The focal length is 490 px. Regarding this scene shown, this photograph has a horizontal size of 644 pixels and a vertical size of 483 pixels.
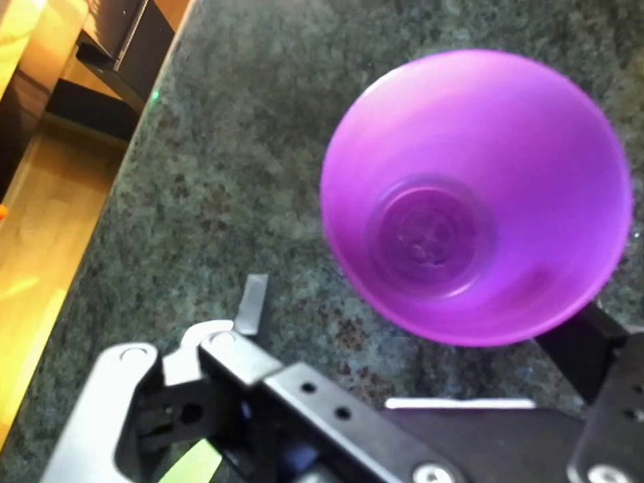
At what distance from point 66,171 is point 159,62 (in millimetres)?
723

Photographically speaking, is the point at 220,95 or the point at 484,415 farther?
the point at 220,95

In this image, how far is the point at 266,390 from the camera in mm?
90

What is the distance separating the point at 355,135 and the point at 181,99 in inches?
4.78

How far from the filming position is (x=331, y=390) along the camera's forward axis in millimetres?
91

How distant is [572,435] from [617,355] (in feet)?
0.13

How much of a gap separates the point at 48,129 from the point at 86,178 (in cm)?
16.9

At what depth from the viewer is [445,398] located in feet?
0.66

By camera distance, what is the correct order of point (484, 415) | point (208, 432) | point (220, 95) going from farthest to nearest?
point (220, 95)
point (208, 432)
point (484, 415)

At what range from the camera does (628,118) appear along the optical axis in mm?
210

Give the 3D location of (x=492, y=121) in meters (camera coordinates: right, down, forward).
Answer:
(0.050, -0.035, 0.147)

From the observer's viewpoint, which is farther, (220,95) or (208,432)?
(220,95)

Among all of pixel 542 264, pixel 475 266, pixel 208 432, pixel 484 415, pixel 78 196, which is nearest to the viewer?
pixel 484 415

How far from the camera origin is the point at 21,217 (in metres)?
1.22

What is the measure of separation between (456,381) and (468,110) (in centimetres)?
11.0

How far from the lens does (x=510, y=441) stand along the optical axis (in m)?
0.09

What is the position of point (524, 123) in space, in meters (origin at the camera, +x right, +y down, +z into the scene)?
(0.057, -0.034, 0.141)

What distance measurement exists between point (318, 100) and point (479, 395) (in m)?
0.14

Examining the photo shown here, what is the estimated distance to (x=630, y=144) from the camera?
0.21 m

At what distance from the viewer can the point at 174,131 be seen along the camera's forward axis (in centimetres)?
22.5

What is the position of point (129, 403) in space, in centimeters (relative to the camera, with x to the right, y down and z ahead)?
(-3.6, 3.1, 9.2)

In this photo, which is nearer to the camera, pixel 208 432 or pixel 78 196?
pixel 208 432

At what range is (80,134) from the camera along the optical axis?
1231 mm
